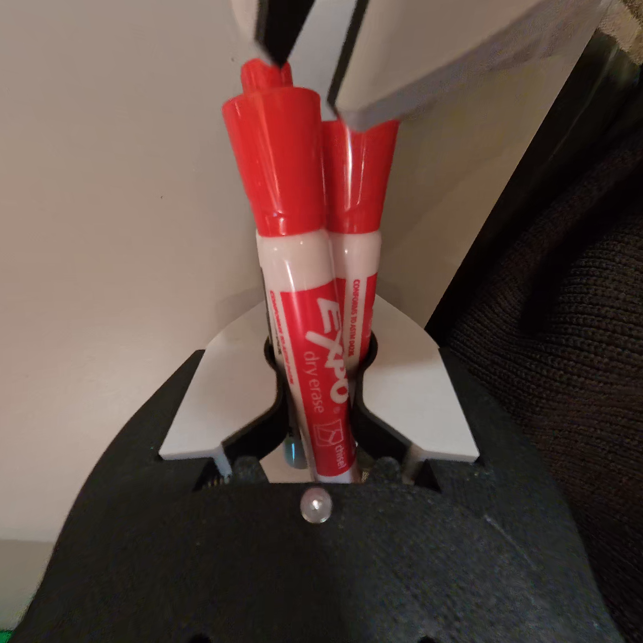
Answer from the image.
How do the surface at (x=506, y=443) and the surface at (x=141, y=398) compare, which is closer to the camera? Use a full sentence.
Of the surface at (x=506, y=443) and the surface at (x=141, y=398), the shallower in depth is the surface at (x=506, y=443).
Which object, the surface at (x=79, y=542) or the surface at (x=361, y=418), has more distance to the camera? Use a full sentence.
Of the surface at (x=79, y=542) and the surface at (x=361, y=418), the more distant from the viewpoint is the surface at (x=361, y=418).
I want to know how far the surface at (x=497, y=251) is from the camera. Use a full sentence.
The distance between the lens and the surface at (x=497, y=251) is 18.1 centimeters.
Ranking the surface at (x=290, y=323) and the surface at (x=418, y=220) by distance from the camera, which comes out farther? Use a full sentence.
In terms of distance to the camera, between the surface at (x=290, y=323) and the surface at (x=418, y=220) the larger belongs to the surface at (x=418, y=220).
